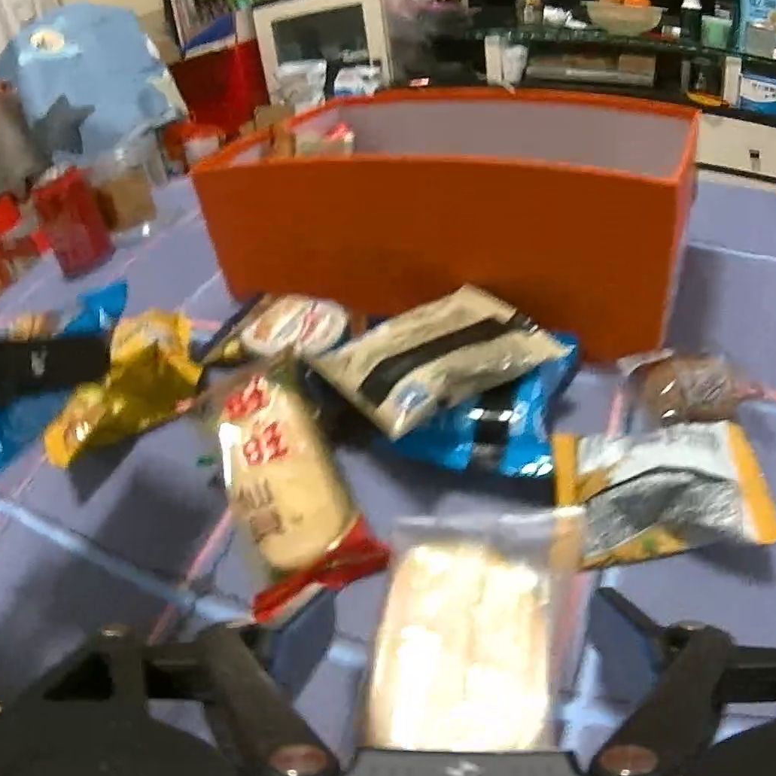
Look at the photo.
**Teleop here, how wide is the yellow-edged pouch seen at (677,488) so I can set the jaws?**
4.6 cm

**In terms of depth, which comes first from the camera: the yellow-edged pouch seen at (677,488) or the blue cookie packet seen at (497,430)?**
The yellow-edged pouch

